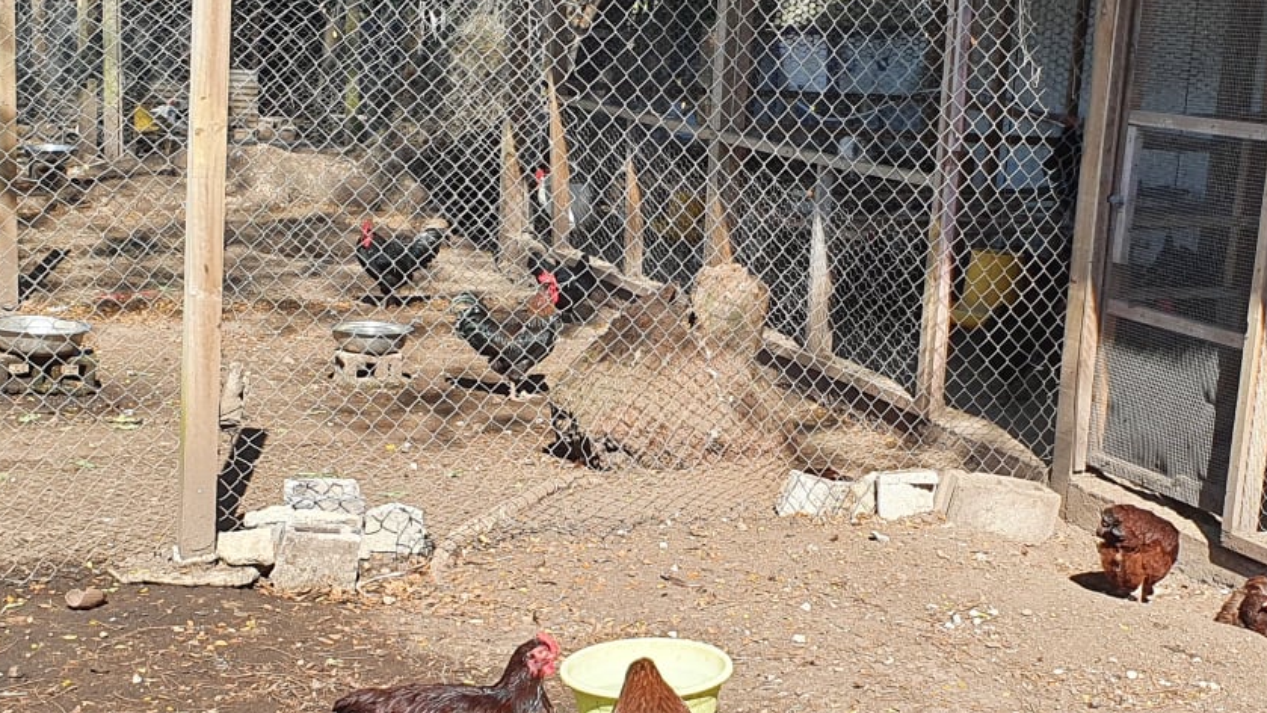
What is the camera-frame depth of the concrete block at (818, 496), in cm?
752.3
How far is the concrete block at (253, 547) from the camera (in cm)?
627.3
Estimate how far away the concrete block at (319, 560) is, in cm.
628.1
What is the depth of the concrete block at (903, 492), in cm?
752.0
